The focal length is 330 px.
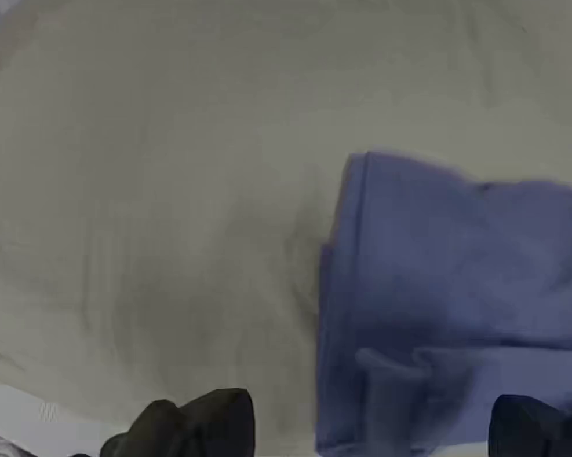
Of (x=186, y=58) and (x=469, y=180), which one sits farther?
(x=186, y=58)

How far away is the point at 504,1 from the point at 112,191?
1.805ft

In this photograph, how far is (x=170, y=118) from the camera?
212 millimetres

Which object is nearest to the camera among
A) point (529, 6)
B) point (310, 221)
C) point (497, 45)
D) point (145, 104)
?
point (310, 221)

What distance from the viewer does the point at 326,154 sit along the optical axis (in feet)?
0.65

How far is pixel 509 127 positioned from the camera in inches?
8.45

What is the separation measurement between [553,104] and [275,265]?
30.6 cm

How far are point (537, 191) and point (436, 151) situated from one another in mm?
83

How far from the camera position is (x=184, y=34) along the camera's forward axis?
25.7 cm

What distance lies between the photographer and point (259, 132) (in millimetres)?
205

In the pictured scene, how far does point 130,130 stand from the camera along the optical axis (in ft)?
0.68

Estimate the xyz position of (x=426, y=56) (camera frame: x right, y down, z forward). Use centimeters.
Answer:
(11.3, -15.4, 24.5)

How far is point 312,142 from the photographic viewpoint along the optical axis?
202 mm

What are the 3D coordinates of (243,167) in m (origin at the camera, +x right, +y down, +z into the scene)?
(-0.026, -0.036, 0.194)

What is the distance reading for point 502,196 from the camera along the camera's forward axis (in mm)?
185

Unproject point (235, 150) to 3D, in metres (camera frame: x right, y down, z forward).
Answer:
(-0.032, -0.047, 0.199)

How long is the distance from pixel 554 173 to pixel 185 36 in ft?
1.08

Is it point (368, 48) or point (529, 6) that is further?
point (529, 6)

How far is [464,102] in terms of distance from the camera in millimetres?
223

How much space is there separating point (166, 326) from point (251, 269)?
2.17 inches

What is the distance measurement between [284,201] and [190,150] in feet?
0.23

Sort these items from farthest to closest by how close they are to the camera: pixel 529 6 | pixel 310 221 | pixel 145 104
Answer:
pixel 529 6, pixel 145 104, pixel 310 221
